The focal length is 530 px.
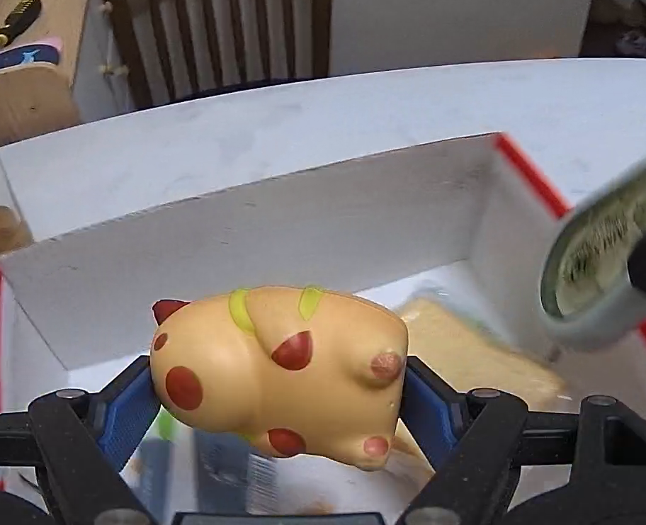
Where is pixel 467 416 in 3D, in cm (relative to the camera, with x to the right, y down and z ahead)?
(3.0, 3.2, 10.3)

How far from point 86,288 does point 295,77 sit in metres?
0.962

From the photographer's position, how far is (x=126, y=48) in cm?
92.6

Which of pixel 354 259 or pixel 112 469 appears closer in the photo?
pixel 112 469

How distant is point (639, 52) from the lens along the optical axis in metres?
2.070

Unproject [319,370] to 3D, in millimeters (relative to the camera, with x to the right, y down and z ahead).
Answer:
(-1, 25, 123)

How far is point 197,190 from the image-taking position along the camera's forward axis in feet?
1.333

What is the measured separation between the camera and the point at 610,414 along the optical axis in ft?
0.298

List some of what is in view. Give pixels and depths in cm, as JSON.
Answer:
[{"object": "tape measure", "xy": [617, 263], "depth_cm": 13.8}, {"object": "wooden chair", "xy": [220, 8], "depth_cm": 98.6}]

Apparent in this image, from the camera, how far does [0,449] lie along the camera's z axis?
8.0 cm

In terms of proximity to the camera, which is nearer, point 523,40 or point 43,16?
point 43,16

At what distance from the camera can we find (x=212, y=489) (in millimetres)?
227

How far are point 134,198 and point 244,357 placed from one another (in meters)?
0.313

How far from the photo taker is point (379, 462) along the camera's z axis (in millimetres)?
125

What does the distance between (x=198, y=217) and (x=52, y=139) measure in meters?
0.299

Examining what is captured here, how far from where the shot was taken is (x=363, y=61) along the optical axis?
122.7 centimetres

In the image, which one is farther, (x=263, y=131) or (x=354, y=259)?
(x=263, y=131)

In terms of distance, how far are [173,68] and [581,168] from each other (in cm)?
87.7
